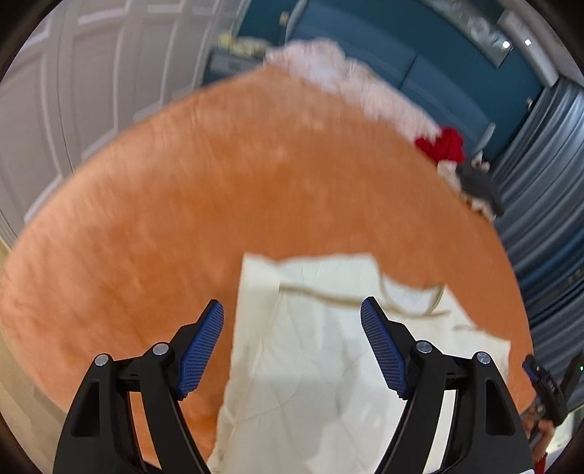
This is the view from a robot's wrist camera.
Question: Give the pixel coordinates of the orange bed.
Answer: (226, 190)

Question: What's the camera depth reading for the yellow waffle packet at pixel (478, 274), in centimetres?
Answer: No yellow waffle packet in this image.

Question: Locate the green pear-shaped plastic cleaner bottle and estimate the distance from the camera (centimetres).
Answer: Not found.

